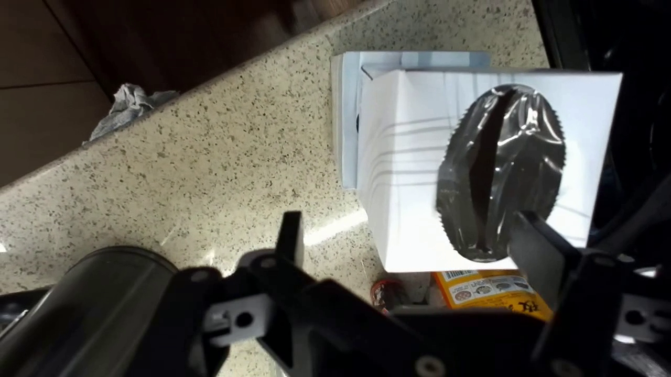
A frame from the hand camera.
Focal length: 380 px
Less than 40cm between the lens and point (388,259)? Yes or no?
Yes

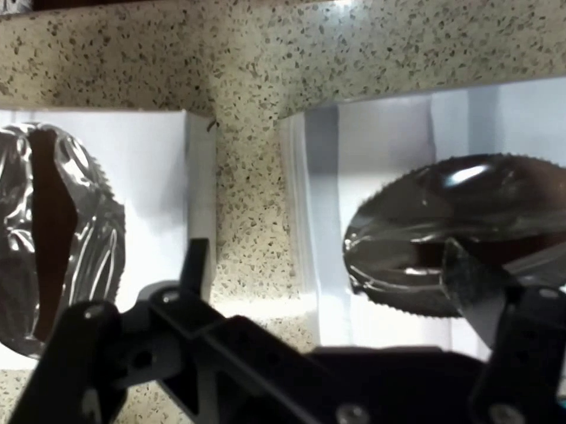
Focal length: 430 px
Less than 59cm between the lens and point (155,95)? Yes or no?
Yes

